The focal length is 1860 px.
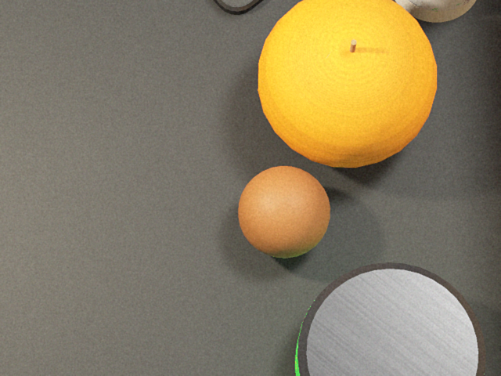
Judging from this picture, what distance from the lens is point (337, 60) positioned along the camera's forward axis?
82.9 centimetres

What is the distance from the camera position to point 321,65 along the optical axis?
32.66 inches

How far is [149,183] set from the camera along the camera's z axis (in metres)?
0.891

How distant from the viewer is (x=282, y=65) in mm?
839

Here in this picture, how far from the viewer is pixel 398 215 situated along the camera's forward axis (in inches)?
34.99

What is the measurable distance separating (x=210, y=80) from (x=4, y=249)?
129 millimetres

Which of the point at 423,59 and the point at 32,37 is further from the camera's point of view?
the point at 32,37

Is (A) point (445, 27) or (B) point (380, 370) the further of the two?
(A) point (445, 27)

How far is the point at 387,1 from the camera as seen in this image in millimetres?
851

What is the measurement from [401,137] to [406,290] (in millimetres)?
69

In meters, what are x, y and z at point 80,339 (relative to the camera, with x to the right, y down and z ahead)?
(-0.079, 0.071, 0.870)

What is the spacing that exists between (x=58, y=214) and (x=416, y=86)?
7.17 inches

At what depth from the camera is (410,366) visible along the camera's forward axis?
833 mm

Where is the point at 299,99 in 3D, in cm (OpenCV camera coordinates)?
(2.2, -3.9, 83.5)

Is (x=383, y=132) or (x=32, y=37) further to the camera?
(x=32, y=37)

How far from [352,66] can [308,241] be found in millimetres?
84

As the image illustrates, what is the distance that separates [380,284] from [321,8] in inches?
5.03

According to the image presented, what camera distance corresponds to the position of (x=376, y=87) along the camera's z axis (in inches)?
32.62

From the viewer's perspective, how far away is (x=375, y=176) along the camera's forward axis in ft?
2.932

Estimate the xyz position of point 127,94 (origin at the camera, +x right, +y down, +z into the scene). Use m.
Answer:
(-0.059, -0.045, 0.903)

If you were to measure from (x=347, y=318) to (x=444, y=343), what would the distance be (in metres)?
0.045
